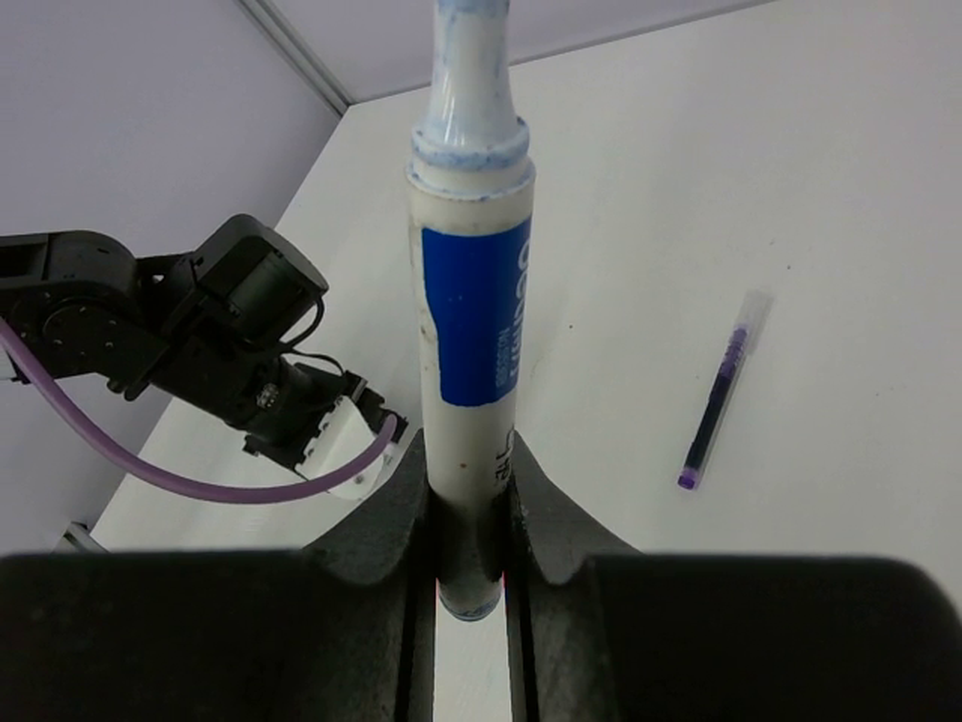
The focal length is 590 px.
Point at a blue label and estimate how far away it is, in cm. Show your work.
Pixel: (475, 274)
Endpoints: (433, 318), (522, 312)
Size in the image = sqrt((522 - 433)**2 + (318 - 312)**2) = 89 px
Physical size ~ 1.1 cm
Depth = focal length * physical size / size in the image = 590 * 1.1 / 89 = 7.3 cm
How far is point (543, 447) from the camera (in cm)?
42.7
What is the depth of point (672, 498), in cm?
36.0
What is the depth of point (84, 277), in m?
0.300
